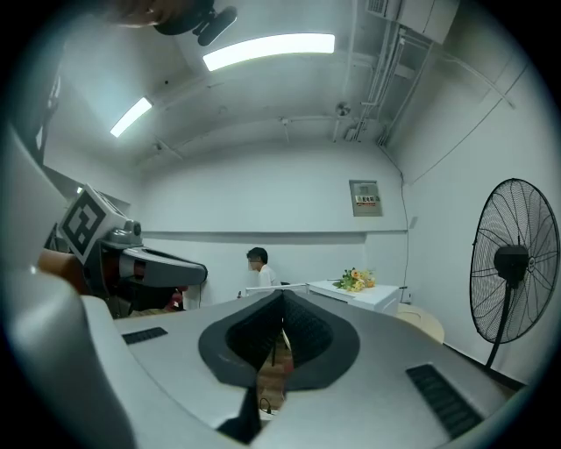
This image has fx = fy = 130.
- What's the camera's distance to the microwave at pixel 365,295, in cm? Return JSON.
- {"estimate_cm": 45.6}
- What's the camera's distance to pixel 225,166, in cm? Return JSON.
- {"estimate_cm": 207.9}
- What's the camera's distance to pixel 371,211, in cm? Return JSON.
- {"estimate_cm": 161.8}
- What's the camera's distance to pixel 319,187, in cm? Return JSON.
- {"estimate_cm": 177.5}
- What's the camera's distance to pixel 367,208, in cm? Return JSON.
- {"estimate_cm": 163.5}
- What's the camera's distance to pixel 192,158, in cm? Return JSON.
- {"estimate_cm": 229.4}
